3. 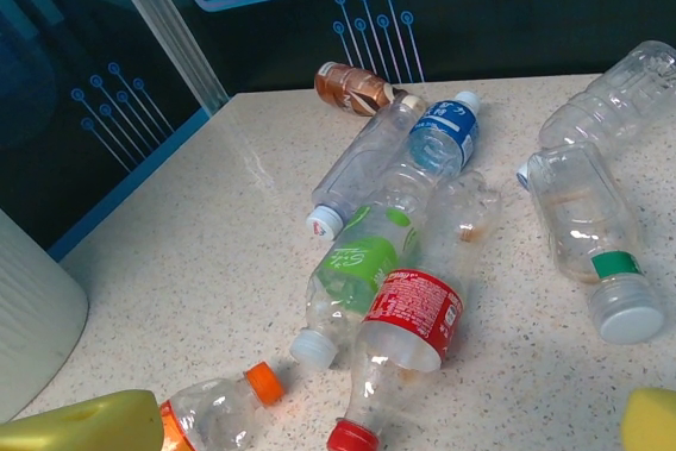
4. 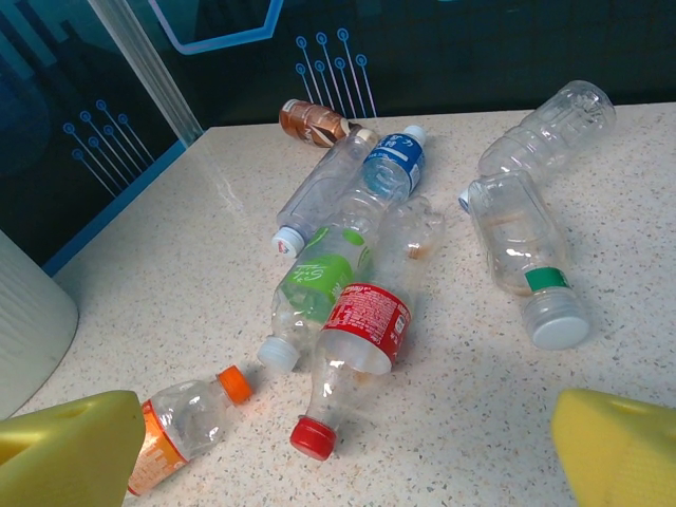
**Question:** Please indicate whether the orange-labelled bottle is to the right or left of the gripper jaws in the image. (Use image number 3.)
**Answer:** Left.

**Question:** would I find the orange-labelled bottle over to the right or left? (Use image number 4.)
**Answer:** Left.

